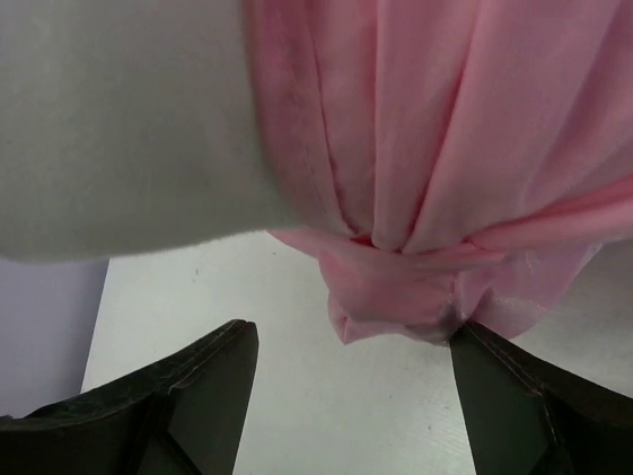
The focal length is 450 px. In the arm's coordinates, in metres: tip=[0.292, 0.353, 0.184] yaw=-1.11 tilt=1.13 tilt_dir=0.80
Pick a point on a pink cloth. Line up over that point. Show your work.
Pink cloth: at (463, 146)
Where the gripper would land: (503, 332)
Error right in the image ≈ 0.059 m, ignoring height (the point only appears left of the landing spot because of the viewpoint)
Error up in the image ≈ 0.033 m
Image right, in the arm's axes = (cos(yaw), sin(yaw)) = (cos(-1.11), sin(-1.11)) = (0.445, -0.896)
Image up, in the arm's axes = (-sin(yaw), cos(yaw)) = (0.896, 0.445)
Move = error right × image right + error up × image up = 0.059 × (0.445, -0.896) + 0.033 × (0.896, 0.445) = (0.056, -0.038) m
Goal = tip + move = (0.292, 0.353) + (0.056, -0.038) = (0.348, 0.315) m
Length of the move = √(0.056² + (-0.038)²) = 0.068 m
Lined up to begin with (within 0.02 m)? 0.068 ≥ 0.02, so no
